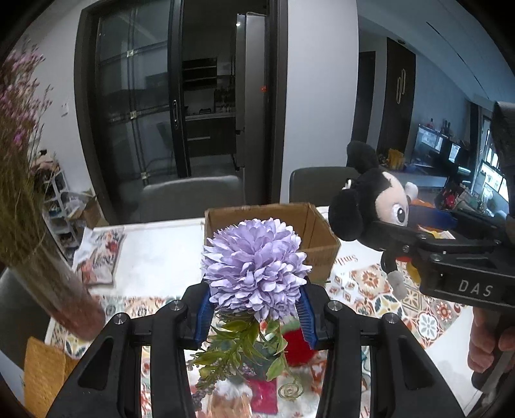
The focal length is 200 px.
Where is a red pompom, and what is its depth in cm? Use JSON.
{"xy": [297, 353], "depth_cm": 26.2}
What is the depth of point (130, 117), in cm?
111.8
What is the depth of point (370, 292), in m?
0.400
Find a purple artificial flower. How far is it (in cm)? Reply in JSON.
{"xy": [254, 270], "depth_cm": 9.1}
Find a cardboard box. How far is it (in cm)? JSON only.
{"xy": [324, 254], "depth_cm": 32.5}
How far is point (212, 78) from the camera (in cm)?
271.3
